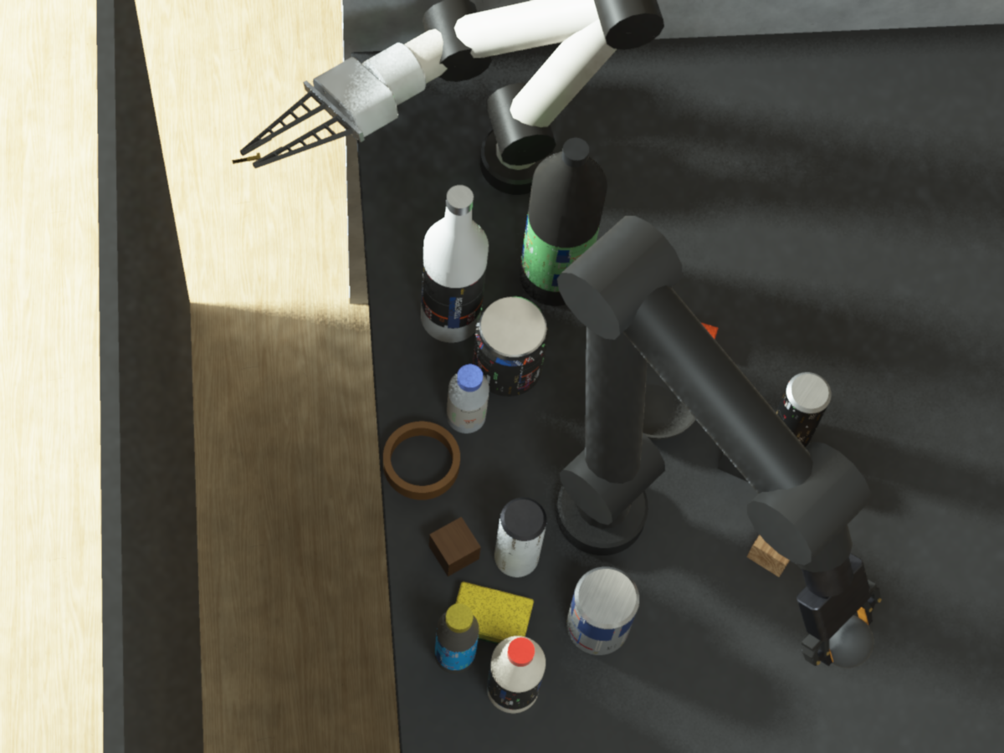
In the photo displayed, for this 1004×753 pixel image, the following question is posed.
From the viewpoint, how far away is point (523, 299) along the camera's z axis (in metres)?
2.44

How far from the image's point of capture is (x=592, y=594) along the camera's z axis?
2290mm

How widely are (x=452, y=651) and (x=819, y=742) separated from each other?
1.462ft

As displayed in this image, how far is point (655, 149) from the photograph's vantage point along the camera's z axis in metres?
2.67

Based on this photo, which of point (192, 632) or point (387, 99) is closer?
point (387, 99)

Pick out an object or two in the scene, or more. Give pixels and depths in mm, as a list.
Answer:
- block (454, 546): 2377 mm
- bottle (560, 218): 2360 mm

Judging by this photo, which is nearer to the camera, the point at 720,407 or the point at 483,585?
the point at 720,407

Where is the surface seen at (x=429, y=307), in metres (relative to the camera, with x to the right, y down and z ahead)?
(-0.089, -0.084, 2.472)

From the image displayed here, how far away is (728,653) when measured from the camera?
7.827 feet

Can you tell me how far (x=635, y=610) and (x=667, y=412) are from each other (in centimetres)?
31.6

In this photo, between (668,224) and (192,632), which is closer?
(668,224)

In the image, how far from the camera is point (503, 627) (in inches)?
92.79

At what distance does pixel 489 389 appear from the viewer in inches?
98.31

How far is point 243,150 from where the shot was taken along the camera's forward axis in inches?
97.37

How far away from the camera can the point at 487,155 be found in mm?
2610

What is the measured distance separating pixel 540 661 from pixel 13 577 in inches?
47.59

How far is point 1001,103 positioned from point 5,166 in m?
1.69

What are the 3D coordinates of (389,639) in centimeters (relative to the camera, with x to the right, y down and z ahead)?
(-17.5, 40.9, 314.6)
